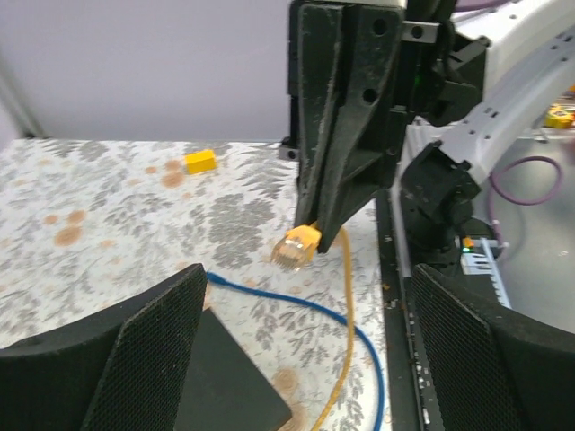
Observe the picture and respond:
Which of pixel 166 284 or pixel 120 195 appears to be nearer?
pixel 166 284

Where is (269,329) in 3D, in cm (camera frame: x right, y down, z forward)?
(-2.2, 14.1, 47.6)

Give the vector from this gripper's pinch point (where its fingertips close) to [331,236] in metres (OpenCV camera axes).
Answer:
(0.012, -0.010, 0.039)

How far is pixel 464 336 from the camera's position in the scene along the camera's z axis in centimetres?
9.6

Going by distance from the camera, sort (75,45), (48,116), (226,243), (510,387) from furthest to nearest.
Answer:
(48,116) → (75,45) → (226,243) → (510,387)

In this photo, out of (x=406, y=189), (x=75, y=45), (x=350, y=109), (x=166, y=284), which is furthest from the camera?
(x=75, y=45)

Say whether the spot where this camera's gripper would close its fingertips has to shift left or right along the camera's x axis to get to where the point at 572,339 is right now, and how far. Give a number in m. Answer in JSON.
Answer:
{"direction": "right", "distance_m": 0.047}

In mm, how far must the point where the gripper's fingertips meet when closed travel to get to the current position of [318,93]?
93

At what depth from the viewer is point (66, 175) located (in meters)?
0.714

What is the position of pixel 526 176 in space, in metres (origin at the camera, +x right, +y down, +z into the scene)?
(0.411, -0.067, 0.630)

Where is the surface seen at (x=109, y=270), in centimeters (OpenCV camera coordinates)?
(-24.9, 7.8, 55.8)

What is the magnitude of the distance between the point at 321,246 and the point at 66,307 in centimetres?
46.9

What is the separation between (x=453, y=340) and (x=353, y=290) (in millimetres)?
408

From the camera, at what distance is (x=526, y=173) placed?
0.635m

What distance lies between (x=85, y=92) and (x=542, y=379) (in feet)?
2.896

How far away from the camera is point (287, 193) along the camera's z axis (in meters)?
0.643

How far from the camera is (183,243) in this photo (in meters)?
0.584

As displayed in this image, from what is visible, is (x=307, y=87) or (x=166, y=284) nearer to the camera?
(x=166, y=284)

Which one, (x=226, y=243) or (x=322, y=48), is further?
(x=226, y=243)

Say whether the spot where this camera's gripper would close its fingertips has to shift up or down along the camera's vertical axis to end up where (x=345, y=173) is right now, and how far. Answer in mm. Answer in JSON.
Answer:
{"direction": "up", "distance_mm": 41}

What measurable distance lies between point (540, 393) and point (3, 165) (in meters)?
0.893

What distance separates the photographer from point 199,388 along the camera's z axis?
16.23 inches

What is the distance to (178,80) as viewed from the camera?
29.52 inches

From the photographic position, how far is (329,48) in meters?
0.191

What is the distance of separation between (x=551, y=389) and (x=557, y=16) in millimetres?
396

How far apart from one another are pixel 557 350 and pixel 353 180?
164 mm

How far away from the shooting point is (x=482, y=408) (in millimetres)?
86
